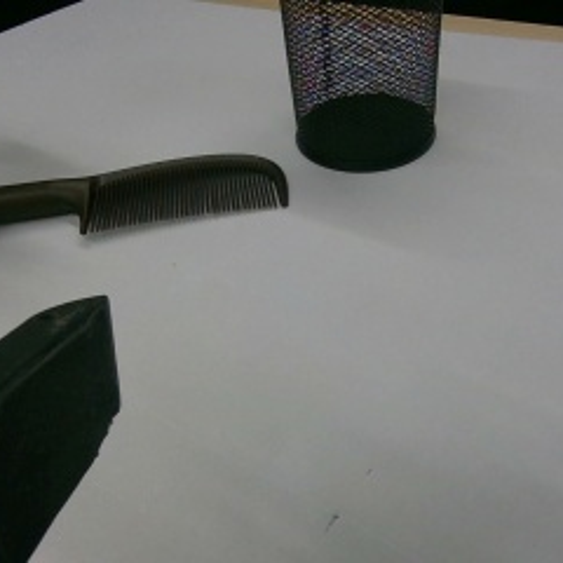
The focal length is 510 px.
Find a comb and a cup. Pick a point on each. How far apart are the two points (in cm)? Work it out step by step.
Comb: pixel (214, 184), depth ≈ 27.6 cm
Cup: pixel (362, 43), depth ≈ 23.2 cm
Difference in the image plane ≈ 9.4 cm
Depth difference = 27.6 - 23.2 = 4.4 cm
Straight-line distance = sqrt(difference in the image plane^2 + depth difference^2) = sqrt(9.4^2 + 4.4^2) = 10.4 cm
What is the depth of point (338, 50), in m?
0.236
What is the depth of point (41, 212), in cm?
27.0
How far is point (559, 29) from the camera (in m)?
0.441
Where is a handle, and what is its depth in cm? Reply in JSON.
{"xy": [10, 205], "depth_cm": 26.6}
